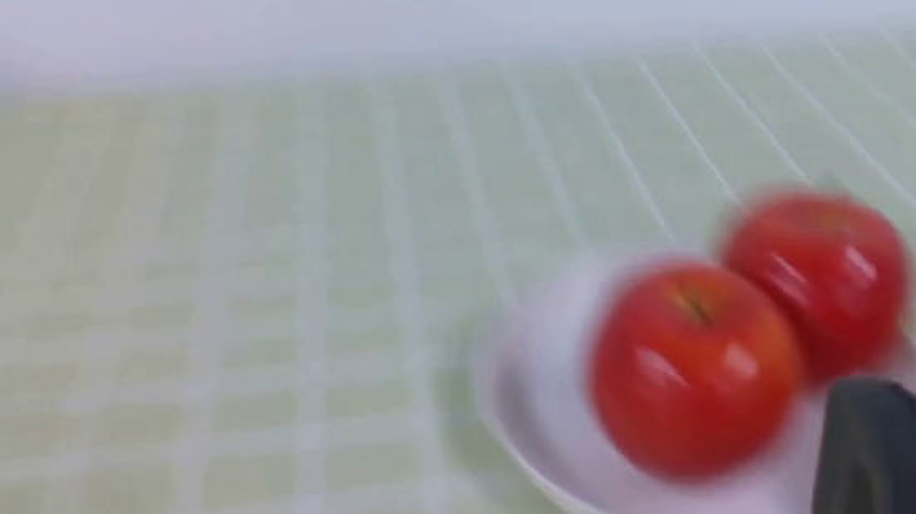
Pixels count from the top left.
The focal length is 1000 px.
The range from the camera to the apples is 13.7in.
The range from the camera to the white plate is 17.2in.
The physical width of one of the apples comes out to 2.9in.
